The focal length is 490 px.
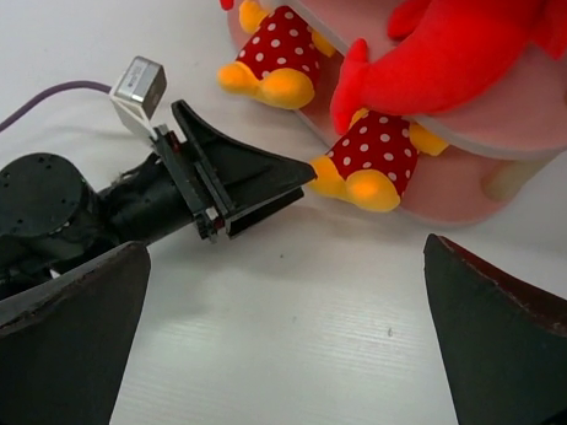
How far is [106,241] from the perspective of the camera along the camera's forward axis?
1.160 feet

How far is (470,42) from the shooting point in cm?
26.7

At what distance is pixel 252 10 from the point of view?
0.494m

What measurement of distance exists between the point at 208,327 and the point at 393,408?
0.605 ft

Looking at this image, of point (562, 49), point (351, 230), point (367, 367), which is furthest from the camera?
point (351, 230)

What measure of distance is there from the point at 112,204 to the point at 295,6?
20.0 cm

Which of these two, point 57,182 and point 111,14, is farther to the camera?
point 111,14

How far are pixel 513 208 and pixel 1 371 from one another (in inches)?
19.72

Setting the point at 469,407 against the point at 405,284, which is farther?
the point at 405,284

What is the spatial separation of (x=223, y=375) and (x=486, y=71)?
0.339m

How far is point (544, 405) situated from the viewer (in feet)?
0.249

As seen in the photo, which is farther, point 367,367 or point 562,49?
point 367,367

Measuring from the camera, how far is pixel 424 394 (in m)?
0.441

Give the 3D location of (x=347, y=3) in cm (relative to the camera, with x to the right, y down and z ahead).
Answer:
(4.7, -15.2, 34.2)

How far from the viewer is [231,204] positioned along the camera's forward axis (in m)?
0.358

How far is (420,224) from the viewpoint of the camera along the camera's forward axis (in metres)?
0.491

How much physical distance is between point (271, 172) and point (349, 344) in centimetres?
18.6

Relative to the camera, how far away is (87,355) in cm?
11.1

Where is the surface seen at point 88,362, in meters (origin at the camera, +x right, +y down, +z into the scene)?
(-0.044, 0.034, 0.112)

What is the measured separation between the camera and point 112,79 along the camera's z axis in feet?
1.831

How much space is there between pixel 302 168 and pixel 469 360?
11.25 inches

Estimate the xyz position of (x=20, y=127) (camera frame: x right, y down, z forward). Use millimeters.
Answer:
(-292, -95, 542)

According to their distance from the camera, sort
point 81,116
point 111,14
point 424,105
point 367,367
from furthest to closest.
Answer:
point 111,14 > point 81,116 > point 367,367 > point 424,105
